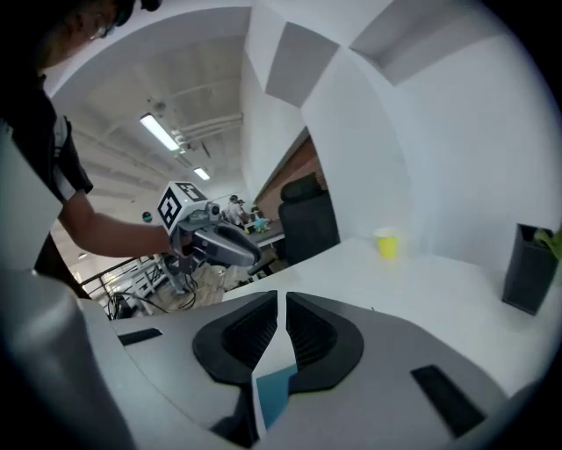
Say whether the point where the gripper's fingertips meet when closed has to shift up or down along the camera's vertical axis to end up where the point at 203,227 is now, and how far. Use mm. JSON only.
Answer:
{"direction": "up", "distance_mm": 52}

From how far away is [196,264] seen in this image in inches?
8.53

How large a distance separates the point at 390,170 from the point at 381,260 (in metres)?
0.278

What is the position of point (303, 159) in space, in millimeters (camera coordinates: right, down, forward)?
(193, -603, 1102)

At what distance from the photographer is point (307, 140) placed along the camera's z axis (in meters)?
0.900

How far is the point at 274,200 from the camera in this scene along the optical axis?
2.485 meters

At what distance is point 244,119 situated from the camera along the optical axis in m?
1.869

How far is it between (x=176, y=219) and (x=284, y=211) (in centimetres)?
93.0

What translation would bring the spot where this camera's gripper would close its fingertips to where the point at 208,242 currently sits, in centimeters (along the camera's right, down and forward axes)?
(-10.5, -2.9, 8.0)

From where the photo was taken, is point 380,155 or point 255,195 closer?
point 380,155

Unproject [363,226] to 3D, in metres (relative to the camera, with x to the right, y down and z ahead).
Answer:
(0.345, -0.001, 0.509)

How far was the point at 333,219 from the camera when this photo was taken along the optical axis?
0.813 metres

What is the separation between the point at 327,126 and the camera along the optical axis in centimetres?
47.2

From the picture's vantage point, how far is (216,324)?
52 mm

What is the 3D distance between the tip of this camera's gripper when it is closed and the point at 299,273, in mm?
357

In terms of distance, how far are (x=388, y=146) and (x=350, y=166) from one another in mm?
177

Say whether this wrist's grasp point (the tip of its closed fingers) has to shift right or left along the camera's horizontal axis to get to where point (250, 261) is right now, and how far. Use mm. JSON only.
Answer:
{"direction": "left", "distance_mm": 40}

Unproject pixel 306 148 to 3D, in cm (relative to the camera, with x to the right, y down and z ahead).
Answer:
(20.4, -63.3, 97.5)

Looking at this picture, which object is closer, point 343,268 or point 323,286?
point 323,286

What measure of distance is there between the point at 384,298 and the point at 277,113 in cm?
131.2

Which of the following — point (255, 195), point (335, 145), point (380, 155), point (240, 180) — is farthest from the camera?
point (240, 180)

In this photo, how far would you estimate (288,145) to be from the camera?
3.200 feet

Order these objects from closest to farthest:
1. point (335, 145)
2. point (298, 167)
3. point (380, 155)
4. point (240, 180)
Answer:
point (380, 155)
point (335, 145)
point (298, 167)
point (240, 180)

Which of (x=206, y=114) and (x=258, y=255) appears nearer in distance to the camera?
(x=258, y=255)

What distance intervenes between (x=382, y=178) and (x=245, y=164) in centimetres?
354.6

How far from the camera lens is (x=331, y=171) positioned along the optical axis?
581 mm

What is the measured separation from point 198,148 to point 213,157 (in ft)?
3.637
